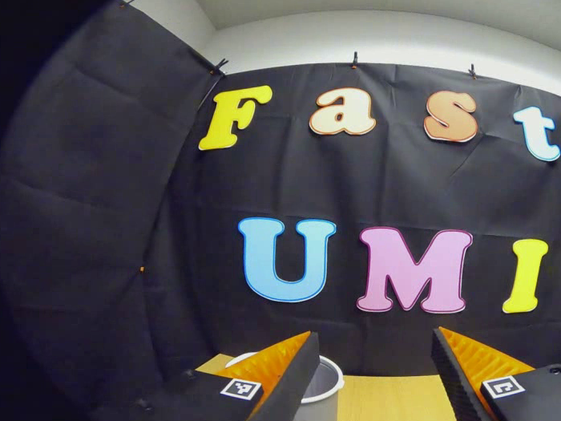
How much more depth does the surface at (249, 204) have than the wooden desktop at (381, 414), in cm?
Around 26.4 cm.

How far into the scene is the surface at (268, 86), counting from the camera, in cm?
Around 62.7 cm.

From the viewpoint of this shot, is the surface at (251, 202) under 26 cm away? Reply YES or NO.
NO.

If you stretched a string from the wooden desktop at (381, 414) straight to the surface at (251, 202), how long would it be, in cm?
Around 57.9 cm.

